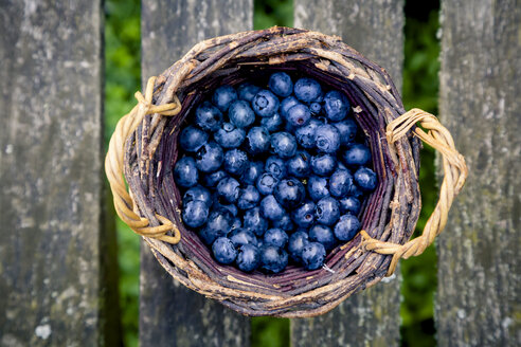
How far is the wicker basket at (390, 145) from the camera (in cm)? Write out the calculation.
Opposite edges: (162, 72), (391, 274)
True size ≈ 16.9 cm
Apparent size = sqrt((391 - 162)^2 + (274 - 72)^2) = 305 px
Focal length ≈ 1130 px
Depth = focal length * true size / apparent size = 1130 * 16.9 / 305 = 62.6 cm
